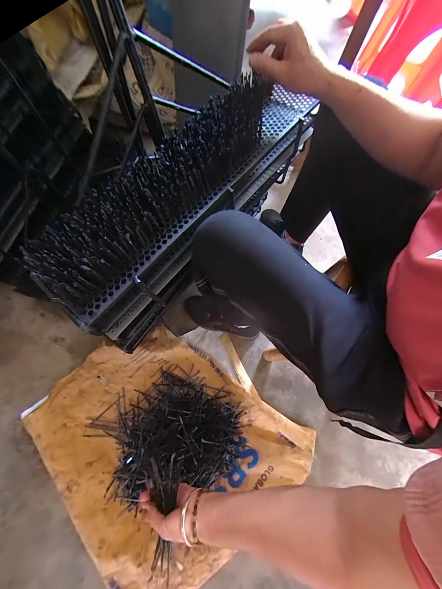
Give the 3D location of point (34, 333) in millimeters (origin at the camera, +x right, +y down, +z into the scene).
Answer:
(-595, 125, 707)

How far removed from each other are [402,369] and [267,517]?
25.1 cm

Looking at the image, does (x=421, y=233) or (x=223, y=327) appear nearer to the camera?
(x=421, y=233)

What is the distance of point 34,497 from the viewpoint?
58.1 cm

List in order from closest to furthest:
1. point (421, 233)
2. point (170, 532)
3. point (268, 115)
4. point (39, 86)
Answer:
point (421, 233) → point (170, 532) → point (268, 115) → point (39, 86)

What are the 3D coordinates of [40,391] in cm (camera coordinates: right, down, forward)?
(-53.4, 28.7, 65.5)

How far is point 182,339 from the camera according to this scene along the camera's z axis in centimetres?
68.4

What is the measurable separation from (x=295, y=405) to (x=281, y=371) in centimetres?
10.3

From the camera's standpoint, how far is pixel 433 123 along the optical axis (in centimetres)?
30.9

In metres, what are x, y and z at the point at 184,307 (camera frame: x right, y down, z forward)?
(-0.121, 0.044, 0.734)

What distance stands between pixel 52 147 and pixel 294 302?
0.770 meters

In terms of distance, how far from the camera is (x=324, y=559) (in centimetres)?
21.7

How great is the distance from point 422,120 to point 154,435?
80.5cm

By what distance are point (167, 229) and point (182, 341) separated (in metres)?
0.404

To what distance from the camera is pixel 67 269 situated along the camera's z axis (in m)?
0.277

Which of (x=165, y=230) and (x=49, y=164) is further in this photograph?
(x=49, y=164)

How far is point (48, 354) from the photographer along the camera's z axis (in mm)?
691

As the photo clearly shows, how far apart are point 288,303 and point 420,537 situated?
0.231 meters

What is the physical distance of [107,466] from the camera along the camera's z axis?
597 mm

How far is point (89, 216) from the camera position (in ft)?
0.998

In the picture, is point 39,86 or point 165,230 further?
point 39,86

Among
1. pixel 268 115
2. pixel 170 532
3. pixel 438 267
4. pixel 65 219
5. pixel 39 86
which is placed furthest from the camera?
pixel 39 86

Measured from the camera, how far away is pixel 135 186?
31.3 centimetres
